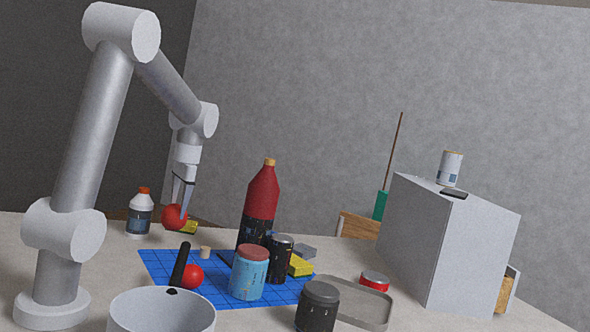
Q: The phone near (454,193) — depth? Answer in meters. Round it.
A: 1.3 m
Q: What is the distance between the camera and the jar near (248,272)? Answer in meters. Round it.
A: 1.0 m
Q: From where this photo was taken, how far away is the bottle near (259,207)? Answer in meters. Round it.
A: 1.1 m
Q: Checking: how far is the jar near (248,272) from the bottle near (259,207)? Answer in meters. Round it.
A: 0.2 m
Q: The can near (374,280) — depth? Answer in meters. Round it.
A: 1.2 m
Q: What is the depth value of pixel (58,280)? Answer in meters. Round it.
A: 0.7 m
Q: Let me check the distance from the can near (374,280) to the phone near (454,193). Answer in meters. Round it.
A: 0.3 m
